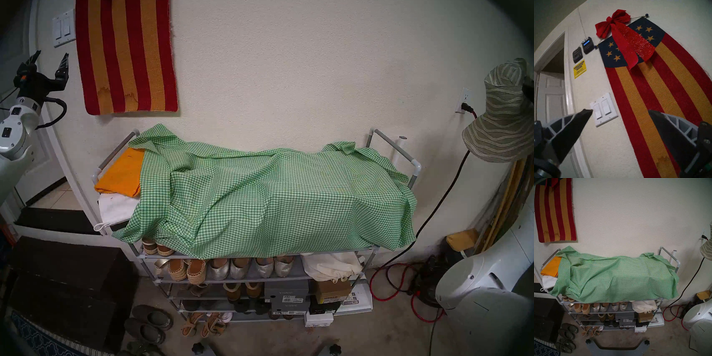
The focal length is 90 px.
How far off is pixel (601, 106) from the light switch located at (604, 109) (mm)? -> 22 mm
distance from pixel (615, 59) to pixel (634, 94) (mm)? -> 214 mm
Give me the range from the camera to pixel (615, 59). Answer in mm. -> 437 mm
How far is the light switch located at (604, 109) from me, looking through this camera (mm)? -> 370 mm
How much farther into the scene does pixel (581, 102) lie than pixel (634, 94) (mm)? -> 100 mm
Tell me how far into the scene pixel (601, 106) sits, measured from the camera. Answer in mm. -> 382 mm
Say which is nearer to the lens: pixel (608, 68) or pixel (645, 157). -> pixel (645, 157)
